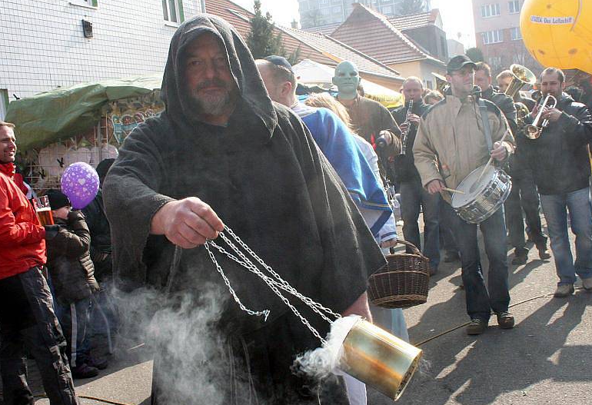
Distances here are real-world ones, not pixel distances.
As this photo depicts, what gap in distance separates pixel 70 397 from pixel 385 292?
2.16 m

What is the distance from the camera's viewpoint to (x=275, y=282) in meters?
1.98

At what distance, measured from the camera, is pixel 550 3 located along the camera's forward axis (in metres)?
8.65

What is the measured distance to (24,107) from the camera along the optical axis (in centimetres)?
723

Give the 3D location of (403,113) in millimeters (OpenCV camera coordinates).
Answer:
(1384, -1151, 7950)

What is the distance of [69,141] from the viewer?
716cm

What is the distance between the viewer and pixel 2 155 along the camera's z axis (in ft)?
14.0

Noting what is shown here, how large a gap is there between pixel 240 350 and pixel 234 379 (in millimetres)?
93

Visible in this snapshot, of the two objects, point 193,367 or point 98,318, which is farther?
point 98,318

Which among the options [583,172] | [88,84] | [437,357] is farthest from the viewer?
[88,84]

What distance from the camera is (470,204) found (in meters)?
4.72

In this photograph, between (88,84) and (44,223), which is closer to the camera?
(44,223)

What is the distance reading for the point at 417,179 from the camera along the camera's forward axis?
23.8 feet

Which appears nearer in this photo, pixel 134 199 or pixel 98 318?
pixel 134 199

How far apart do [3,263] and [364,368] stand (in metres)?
3.10

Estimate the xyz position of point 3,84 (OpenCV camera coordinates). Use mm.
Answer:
(-4138, -1675, 8669)

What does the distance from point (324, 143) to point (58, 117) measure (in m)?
4.76

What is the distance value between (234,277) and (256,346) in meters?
0.26

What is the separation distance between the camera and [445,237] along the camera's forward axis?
8.06 metres

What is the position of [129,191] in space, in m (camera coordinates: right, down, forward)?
(-0.50, -0.03, 1.84)

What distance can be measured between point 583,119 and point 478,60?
15721 millimetres

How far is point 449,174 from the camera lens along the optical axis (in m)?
5.15

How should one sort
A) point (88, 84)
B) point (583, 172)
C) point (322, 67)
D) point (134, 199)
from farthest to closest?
point (322, 67), point (88, 84), point (583, 172), point (134, 199)
